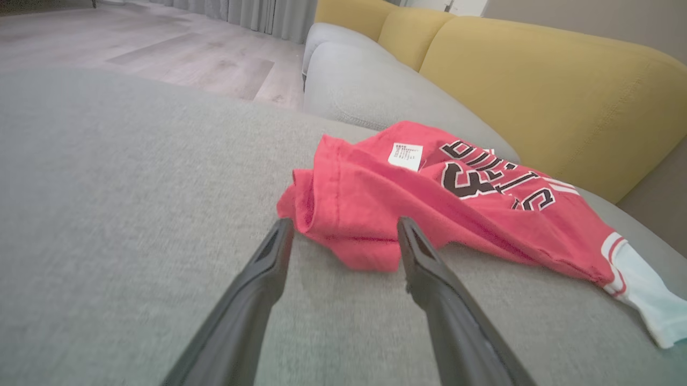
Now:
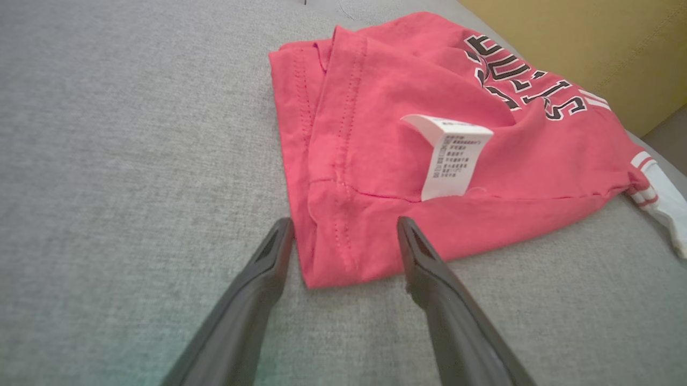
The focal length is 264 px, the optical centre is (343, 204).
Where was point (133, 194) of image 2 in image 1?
[159, 338]
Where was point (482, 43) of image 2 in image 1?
[456, 147]
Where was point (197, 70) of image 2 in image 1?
[213, 206]
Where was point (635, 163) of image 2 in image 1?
[605, 249]
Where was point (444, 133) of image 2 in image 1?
hidden
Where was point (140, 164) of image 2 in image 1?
[165, 307]
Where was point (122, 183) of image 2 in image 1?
[150, 327]
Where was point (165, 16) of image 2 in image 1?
[187, 151]
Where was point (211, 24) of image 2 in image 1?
[225, 155]
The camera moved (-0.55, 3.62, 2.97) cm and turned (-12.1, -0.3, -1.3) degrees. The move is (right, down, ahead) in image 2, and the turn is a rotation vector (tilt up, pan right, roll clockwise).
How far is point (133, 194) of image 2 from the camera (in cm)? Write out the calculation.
Match in image 1: (159, 338)
Lens distortion: small
Without the rotation = (159, 338) rotated by (12.1, 0.3, 1.3) degrees = (173, 270)
Shift in y = 270 - 194 = 76 px
Pixels from centre = 270 - 204 = 66 px
Depth = (focal length * move down - pixels from centre * move ahead) / shift = (264 * 3.62 - 66 * 2.97) / 76 = (955.68 - 196.02) / 76 = 759.66 / 76 = 10.0 cm
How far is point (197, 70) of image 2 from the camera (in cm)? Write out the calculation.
Match in image 1: (213, 206)
Lens distortion: small
Without the rotation = (213, 206) rotated by (12.1, 0.3, 1.3) degrees = (212, 147)
Shift in y = 147 - 70 = 77 px
Pixels from centre = 147 - 204 = -57 px
Depth = (focal length * move down - pixels from centre * move ahead) / shift = (264 * 3.62 - (-57) * 2.97) / 77 = (955.68 - (-169.29)) / 77 = 1124.97 / 77 = 14.6 cm
